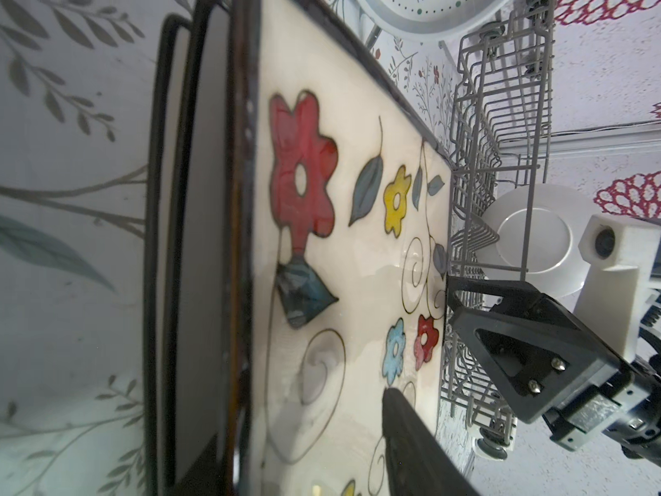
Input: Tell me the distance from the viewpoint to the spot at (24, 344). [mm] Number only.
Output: 79
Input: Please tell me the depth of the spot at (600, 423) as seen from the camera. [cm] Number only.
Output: 18
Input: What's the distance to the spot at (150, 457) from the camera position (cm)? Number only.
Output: 10
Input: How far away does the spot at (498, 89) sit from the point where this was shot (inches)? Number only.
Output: 18
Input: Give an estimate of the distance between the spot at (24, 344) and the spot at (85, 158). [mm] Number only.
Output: 55
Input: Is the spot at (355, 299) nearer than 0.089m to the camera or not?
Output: No.
